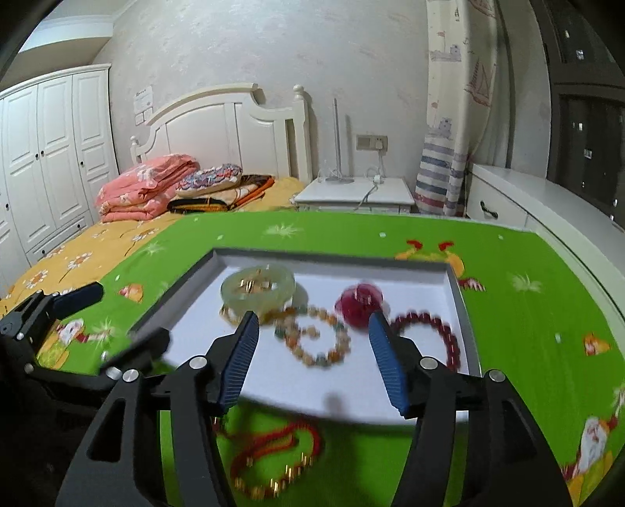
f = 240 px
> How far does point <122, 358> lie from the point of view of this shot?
About 8.6 centimeters from the camera.
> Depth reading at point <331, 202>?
Maybe 100.5 centimeters.
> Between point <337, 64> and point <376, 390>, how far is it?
It's about 141.9 centimeters.
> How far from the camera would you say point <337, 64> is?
About 99.2 centimeters.
